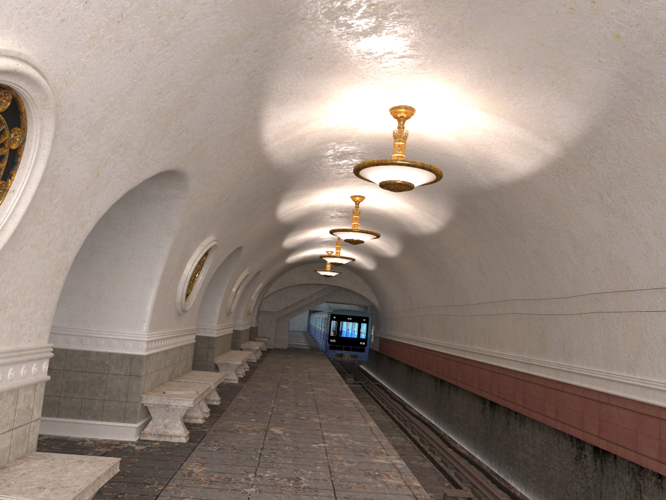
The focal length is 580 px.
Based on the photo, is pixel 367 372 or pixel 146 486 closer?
pixel 146 486

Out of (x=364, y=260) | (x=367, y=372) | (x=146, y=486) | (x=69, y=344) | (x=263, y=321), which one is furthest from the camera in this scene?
(x=367, y=372)

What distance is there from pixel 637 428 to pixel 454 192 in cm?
423

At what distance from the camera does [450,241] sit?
37.6 feet

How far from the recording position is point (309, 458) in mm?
6533

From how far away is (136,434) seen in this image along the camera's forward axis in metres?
6.69

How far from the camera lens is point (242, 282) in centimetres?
1487

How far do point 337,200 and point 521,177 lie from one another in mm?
5099

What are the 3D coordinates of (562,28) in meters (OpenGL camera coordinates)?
(1.74, 1.68, -4.39)

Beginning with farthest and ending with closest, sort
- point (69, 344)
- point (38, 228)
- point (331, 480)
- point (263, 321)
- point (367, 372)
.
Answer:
point (367, 372), point (263, 321), point (69, 344), point (331, 480), point (38, 228)

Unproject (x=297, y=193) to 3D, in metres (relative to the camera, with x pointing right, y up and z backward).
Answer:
(-0.62, 1.00, -10.16)

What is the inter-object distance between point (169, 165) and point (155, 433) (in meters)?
3.38

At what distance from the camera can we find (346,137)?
7527mm

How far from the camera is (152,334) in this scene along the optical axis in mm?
6975

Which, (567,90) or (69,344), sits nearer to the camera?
(567,90)

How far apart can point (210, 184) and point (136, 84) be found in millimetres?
2931

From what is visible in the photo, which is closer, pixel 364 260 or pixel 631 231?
pixel 631 231

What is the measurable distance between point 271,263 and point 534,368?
1070cm

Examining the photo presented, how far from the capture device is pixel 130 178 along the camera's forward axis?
4.53 m

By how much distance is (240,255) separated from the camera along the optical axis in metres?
12.1

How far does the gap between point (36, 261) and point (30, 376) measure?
2.64 ft

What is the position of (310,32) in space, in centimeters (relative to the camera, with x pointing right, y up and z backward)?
(-17, 169, -447)

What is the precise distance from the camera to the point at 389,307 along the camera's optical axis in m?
23.0
